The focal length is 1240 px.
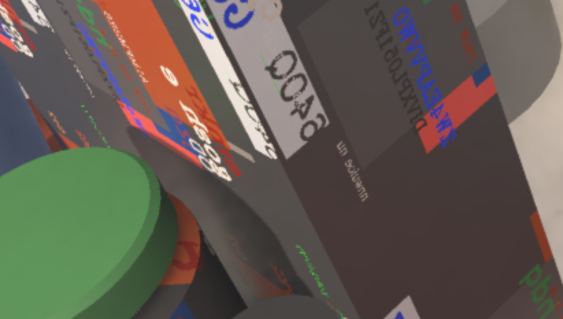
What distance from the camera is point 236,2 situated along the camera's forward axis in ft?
0.822

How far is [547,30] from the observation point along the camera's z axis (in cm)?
47.7

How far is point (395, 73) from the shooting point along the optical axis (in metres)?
0.283

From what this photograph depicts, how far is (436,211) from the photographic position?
0.308 m

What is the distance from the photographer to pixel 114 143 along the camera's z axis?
0.389 m

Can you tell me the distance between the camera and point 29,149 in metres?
0.506
